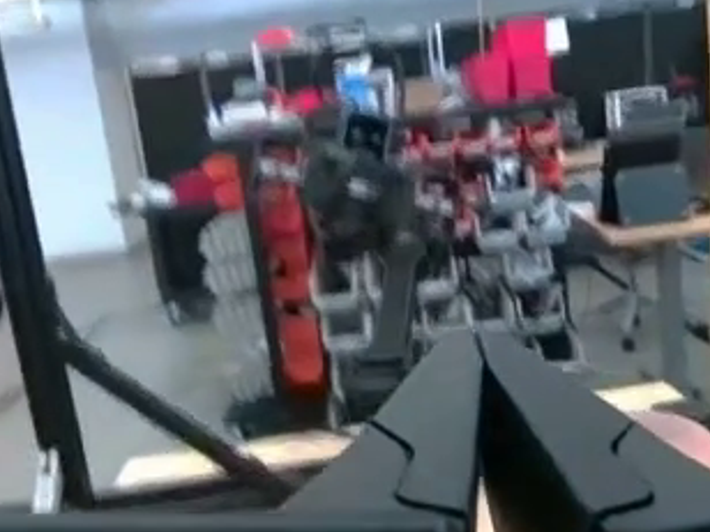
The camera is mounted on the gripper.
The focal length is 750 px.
As for the spot at column 554, row 134 and the spot at column 134, row 330, the farther away is the spot at column 134, row 330.
As for the spot at column 164, row 3 and the spot at column 381, row 81, the farther away is the spot at column 164, row 3.
As for the spot at column 671, row 215 and the spot at column 72, row 270, the farther away is the spot at column 72, row 270.
